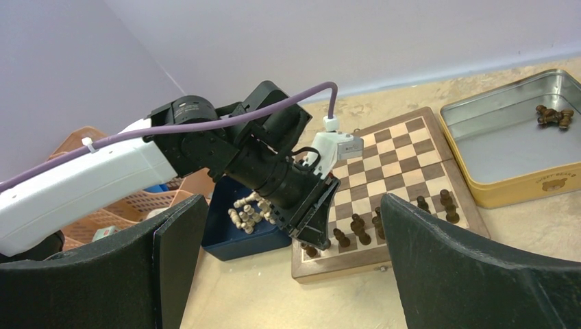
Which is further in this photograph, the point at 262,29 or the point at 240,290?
the point at 262,29

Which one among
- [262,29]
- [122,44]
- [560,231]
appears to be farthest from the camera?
[122,44]

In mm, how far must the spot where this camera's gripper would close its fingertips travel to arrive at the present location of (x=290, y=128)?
196

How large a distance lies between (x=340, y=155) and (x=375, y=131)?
24.1 centimetres

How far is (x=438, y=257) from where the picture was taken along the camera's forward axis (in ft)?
0.295

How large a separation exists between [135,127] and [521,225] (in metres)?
0.485

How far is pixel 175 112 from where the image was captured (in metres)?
0.304

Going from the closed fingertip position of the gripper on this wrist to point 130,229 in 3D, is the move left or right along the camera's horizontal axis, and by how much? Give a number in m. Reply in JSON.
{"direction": "left", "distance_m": 0.053}

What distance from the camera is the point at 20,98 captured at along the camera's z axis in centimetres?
65.9

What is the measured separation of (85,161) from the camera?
0.285 m

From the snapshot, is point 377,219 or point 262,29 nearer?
point 377,219

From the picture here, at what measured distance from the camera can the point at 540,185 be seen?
38.1 centimetres

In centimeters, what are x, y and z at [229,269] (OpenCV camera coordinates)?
(-13.1, 19.6, 58.2)

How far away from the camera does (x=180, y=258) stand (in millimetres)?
116

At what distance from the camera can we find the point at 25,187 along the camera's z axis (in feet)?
0.919

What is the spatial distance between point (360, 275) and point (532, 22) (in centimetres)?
54.0

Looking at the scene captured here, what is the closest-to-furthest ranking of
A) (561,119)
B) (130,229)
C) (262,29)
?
(130,229)
(561,119)
(262,29)

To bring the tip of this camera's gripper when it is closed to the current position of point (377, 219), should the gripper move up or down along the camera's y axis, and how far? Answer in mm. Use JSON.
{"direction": "down", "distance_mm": 57}

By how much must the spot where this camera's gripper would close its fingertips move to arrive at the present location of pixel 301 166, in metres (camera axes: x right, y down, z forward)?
(0.009, -0.018, 0.230)

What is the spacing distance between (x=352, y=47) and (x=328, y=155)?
40.8 centimetres

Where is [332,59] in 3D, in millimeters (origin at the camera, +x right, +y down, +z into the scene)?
(89, -266, 722)

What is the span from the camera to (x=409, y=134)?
21.39 inches

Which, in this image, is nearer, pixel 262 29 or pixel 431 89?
pixel 431 89

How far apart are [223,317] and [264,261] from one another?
0.384 ft

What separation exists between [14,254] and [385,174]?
0.493 metres

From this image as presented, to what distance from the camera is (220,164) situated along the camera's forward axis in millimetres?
313

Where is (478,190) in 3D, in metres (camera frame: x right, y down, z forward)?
(0.247, 0.029, 0.400)
